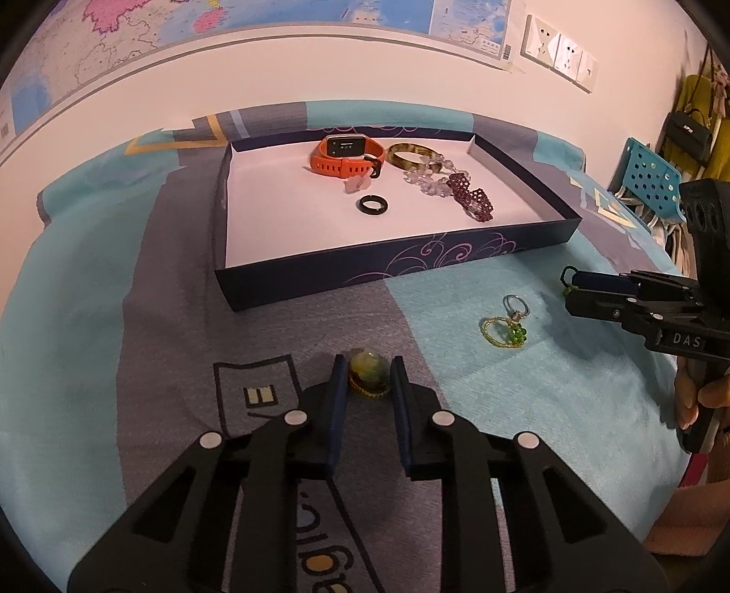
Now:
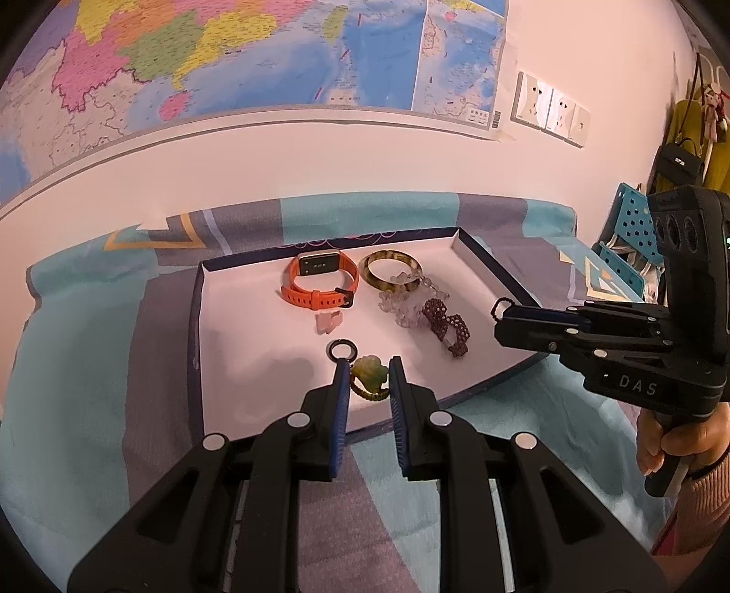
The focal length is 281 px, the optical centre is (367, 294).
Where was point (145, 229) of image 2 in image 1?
[169, 130]
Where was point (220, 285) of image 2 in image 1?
[246, 166]
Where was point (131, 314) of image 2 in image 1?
[151, 198]
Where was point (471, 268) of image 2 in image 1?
[488, 168]
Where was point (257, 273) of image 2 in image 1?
[284, 156]
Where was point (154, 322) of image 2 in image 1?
[176, 198]
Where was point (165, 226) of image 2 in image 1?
[191, 126]
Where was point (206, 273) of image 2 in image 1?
[234, 152]
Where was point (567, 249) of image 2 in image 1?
[576, 178]
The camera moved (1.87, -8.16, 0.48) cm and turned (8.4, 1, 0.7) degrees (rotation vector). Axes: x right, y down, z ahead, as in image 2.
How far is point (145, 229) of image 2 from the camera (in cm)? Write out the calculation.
Match in image 1: (169, 130)
Lens distortion: too large to triangulate
Estimated depth ≈ 24.9 cm
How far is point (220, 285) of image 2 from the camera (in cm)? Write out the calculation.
Match in image 1: (246, 166)
Lens distortion: too large to triangulate
Estimated depth ≈ 24.8 cm
